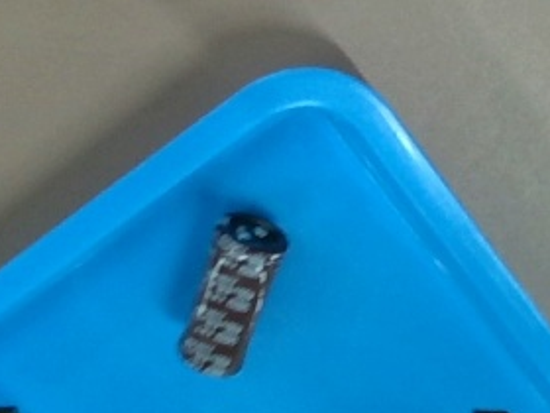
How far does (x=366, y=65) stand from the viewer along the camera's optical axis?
28.7 centimetres

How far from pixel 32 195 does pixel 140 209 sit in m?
0.059

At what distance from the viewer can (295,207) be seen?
30.9 centimetres

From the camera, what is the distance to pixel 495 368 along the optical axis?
1.126 ft

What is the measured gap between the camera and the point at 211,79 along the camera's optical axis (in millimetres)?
289

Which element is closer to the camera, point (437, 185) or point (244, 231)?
point (437, 185)

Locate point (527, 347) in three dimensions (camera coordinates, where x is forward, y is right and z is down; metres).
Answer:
(0.303, 0.100, 0.056)

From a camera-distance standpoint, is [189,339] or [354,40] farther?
[189,339]

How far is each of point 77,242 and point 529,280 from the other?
7.42 inches

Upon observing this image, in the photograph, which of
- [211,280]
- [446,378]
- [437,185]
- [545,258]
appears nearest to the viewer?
[437,185]

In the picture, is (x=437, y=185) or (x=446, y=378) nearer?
(x=437, y=185)

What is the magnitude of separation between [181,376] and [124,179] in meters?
0.112

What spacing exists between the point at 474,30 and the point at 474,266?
0.291ft

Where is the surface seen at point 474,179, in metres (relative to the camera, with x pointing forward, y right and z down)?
(0.307, 0.081, -0.011)

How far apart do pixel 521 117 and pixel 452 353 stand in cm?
11.1

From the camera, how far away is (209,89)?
0.290m

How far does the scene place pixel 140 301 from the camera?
1.073 feet

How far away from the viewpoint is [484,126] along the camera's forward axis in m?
0.297

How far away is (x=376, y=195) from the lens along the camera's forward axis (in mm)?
307

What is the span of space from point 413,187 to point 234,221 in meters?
0.072

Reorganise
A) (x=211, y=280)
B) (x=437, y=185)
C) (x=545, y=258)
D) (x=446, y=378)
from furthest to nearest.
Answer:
(x=446, y=378), (x=545, y=258), (x=211, y=280), (x=437, y=185)

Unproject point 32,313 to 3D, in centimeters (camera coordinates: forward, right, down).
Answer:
(32.8, -10.3, 4.5)

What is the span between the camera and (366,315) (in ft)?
1.088
